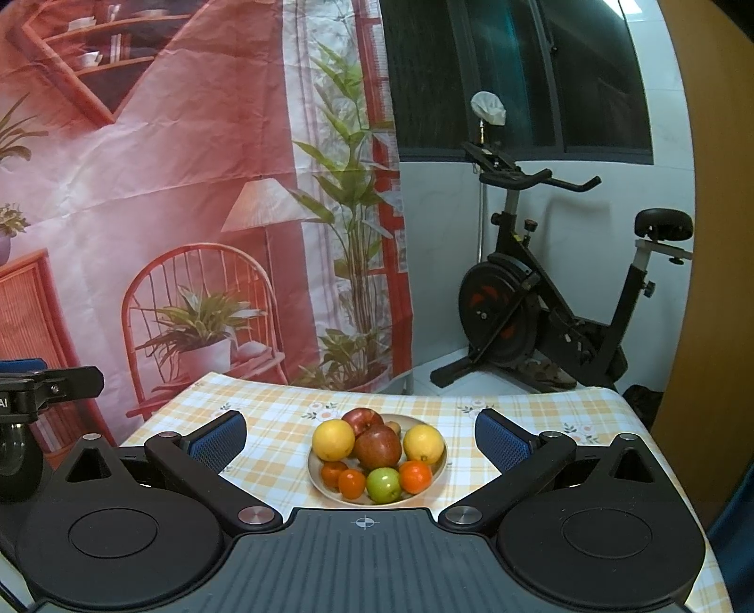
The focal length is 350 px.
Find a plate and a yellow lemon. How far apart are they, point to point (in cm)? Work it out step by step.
Plate: at (341, 501), depth ≈ 39.3 cm
Yellow lemon: at (333, 439), depth ≈ 43.9 cm
Offset across the image ≈ 6.8 cm
Depth offset = 43.9 − 39.3 = 4.6 cm
Straight-line distance = √(offset across the image² + depth offset²) = √(6.8² + 4.6²) = 8.2 cm
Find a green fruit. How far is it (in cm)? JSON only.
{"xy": [383, 482], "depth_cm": 39.9}
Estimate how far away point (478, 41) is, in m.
1.434
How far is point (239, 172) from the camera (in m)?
0.770
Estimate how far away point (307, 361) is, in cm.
104.5
